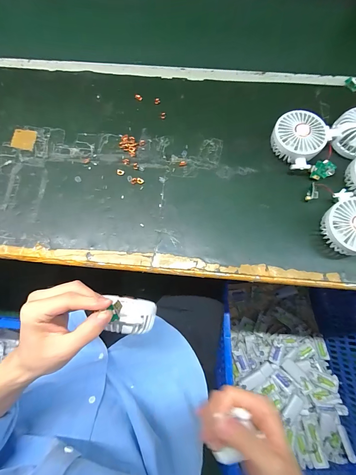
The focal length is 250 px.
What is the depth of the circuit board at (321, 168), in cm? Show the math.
Edge pixels: (310, 170), (335, 170)
Real size ≈ 4.6 cm
Size in pixels = 335 - 310 = 25 px
Distance = focal length * real size / size in pixels = 250 * 4.6 / 25 = 46.0 cm
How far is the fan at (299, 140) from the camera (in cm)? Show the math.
Edge pixels: (270, 136), (328, 136)
Real size ≈ 10.7 cm
Size in pixels = 328 - 270 = 58 px
Distance = focal length * real size / size in pixels = 250 * 10.7 / 58 = 46.1 cm
